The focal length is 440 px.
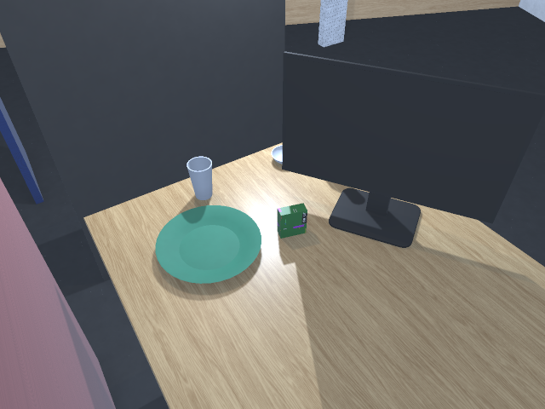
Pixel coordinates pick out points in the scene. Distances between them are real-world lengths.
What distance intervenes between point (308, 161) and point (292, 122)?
0.391 feet

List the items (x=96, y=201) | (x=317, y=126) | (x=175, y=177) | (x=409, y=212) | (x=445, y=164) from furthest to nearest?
1. (x=175, y=177)
2. (x=96, y=201)
3. (x=409, y=212)
4. (x=317, y=126)
5. (x=445, y=164)

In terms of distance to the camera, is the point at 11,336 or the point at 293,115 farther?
the point at 293,115

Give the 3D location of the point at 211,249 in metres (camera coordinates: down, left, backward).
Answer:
(0.114, 0.155, -1.126)

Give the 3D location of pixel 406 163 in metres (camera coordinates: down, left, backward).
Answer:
(-0.098, -0.318, -1.063)

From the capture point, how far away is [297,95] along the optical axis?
1066mm

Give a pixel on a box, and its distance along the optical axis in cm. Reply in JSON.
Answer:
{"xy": [292, 220], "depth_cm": 112.4}

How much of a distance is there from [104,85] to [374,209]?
926 mm

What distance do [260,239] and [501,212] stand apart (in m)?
1.572

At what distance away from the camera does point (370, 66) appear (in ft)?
3.122

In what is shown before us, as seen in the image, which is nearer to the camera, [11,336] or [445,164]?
[11,336]

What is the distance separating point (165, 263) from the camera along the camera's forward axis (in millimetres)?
1070

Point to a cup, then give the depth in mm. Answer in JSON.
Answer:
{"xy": [201, 177], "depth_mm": 1204}

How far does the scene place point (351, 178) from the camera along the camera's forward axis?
45.59 inches

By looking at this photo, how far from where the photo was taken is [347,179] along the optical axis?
1165 mm

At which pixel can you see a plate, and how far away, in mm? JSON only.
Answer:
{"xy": [208, 244], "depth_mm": 1139}

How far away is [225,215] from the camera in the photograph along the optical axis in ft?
3.945

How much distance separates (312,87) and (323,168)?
0.228 meters

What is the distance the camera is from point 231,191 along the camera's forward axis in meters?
1.299

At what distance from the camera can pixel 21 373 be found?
0.495 meters

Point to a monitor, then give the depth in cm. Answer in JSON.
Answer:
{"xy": [403, 141], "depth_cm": 103.1}
